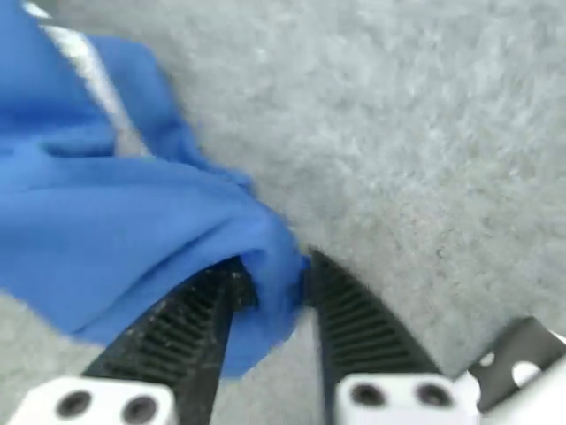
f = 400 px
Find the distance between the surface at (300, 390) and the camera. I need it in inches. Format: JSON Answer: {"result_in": 6.2}
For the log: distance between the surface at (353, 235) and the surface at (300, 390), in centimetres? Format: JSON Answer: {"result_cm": 6.7}
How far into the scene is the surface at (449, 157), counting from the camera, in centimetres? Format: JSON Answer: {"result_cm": 12.9}
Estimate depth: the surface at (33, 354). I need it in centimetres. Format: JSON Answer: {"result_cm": 14.7}
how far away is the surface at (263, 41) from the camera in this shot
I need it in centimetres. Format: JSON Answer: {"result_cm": 11.5}
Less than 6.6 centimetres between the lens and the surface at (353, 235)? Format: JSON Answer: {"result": false}
